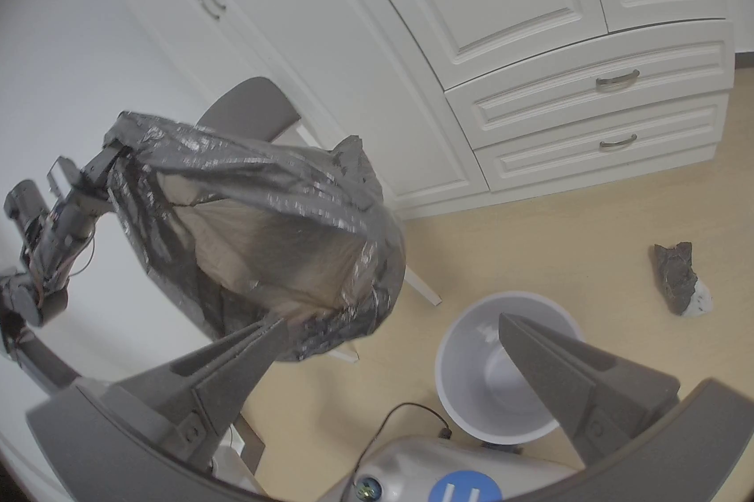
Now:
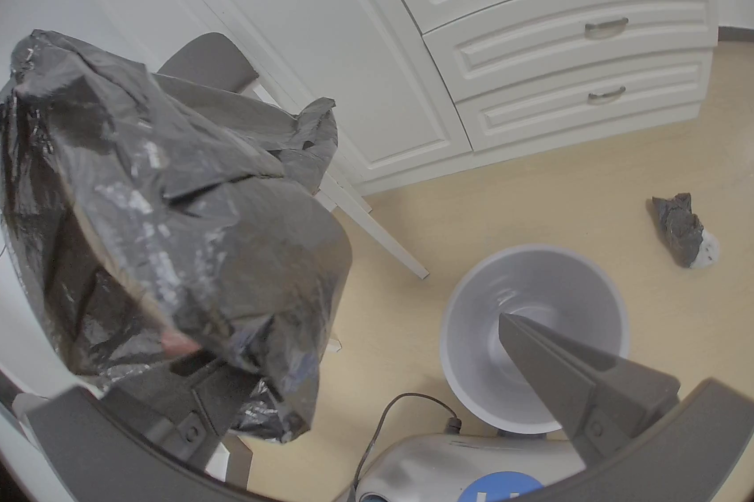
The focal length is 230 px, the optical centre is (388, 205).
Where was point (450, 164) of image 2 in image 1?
[469, 201]
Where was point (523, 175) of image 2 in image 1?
[536, 215]
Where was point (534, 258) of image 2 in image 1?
[521, 303]
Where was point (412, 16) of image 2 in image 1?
[435, 74]
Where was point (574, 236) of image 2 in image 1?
[575, 278]
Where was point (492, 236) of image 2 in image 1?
[501, 272]
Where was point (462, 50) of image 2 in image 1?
[480, 105]
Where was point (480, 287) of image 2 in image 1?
[475, 321]
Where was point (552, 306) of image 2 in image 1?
hidden
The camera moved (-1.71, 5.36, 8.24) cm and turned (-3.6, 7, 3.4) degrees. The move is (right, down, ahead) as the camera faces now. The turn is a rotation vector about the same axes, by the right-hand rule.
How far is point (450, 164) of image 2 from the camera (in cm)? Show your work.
Same point in image 1: (469, 201)
Lens distortion: small
With the camera's turn undone = (469, 201) rotated by (3.6, -7, -3.4) degrees = (438, 183)
Shift in y = 183 - 164 = 19 px
Pixels from centre = 183 - 205 = -22 px
Depth = (focal length * move down - pixels from centre * move ahead) / shift = (230 * 5.36 - (-22) * 8.24) / 19 = (1232.8 - (-181.28)) / 19 = 1414.08 / 19 = 74.4 cm
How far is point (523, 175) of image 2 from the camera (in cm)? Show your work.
Same point in image 1: (536, 215)
Lens distortion: too large to triangulate
Estimated depth: about 61.4 cm
